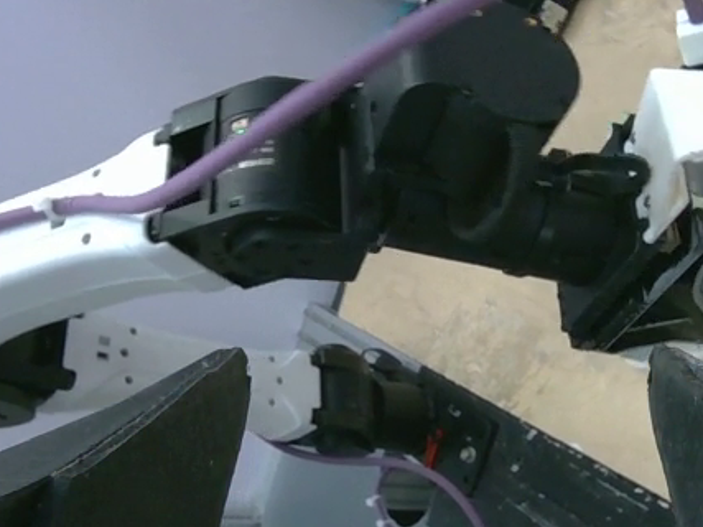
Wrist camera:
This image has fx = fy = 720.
**Identify whichever of point (519, 438) and point (293, 51) lies farther from the camera.**
point (293, 51)

**Which lies at the greater depth: point (491, 366) or point (558, 153)?**
point (491, 366)

**Depth of point (568, 392) from the viewer (centimeters)?**
54.1

**What's the depth to point (414, 437) (centimeters)?**
64.4

**Is point (593, 33) less than 40 cm from the camera? (Y/N)**
N

